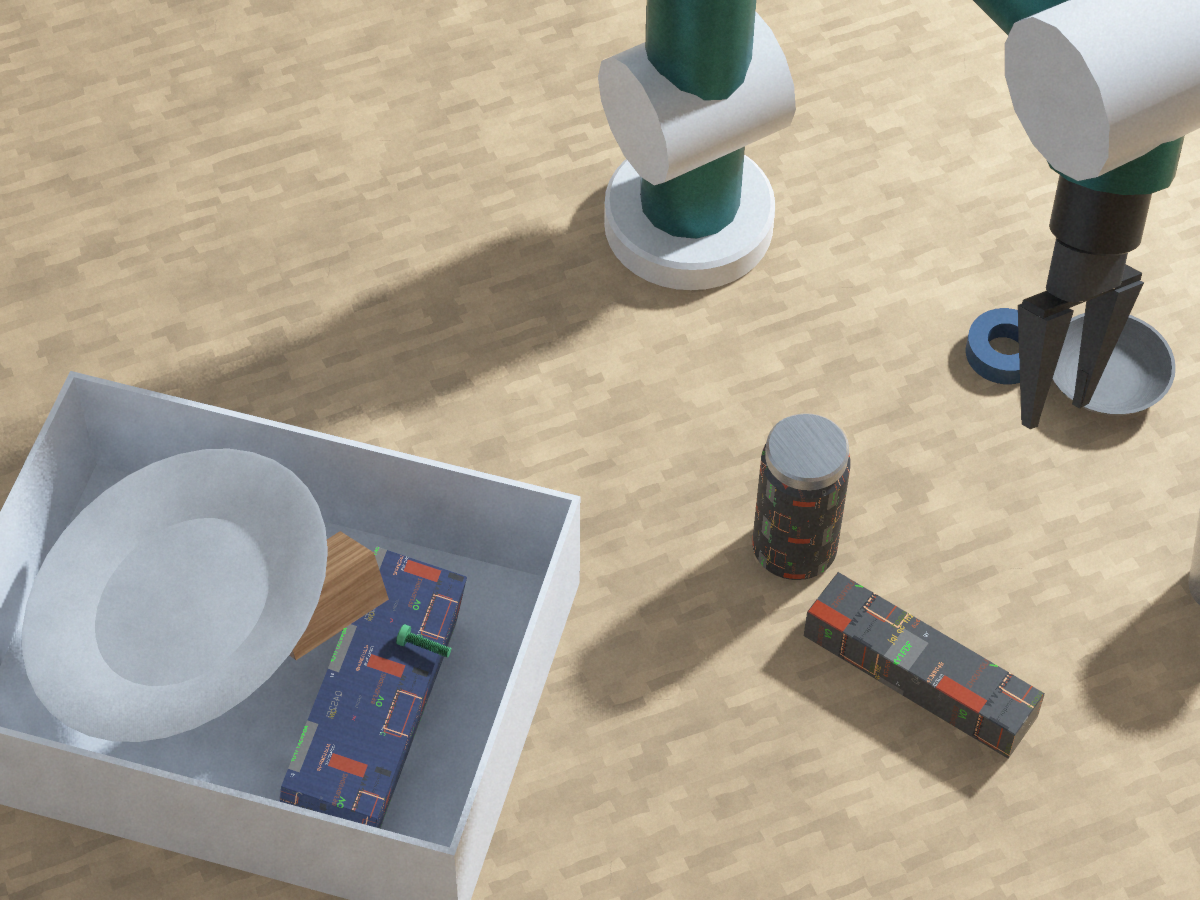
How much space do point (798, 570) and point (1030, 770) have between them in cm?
23.1

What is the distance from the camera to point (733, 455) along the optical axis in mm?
2116

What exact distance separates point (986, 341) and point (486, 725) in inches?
20.71

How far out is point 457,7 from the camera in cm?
238.7

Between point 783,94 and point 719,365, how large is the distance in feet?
0.752

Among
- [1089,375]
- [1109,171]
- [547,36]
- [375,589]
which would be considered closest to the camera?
[1109,171]

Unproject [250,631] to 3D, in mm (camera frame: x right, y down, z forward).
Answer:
(-247, 128, 1882)

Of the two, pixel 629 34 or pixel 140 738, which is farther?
pixel 629 34

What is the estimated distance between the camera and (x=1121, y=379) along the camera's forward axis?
7.076ft

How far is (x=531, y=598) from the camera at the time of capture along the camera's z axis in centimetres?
203.6

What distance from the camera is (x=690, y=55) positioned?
6.617 feet

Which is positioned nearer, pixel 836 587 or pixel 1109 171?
pixel 1109 171

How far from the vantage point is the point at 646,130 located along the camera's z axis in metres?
2.076

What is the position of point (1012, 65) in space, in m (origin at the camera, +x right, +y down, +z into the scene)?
(0.259, -0.242, 1.676)

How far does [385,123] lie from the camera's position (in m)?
2.308

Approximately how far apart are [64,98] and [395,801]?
29.53 inches

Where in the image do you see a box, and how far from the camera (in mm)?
[374,696], 1898 mm

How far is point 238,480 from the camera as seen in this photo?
1953mm
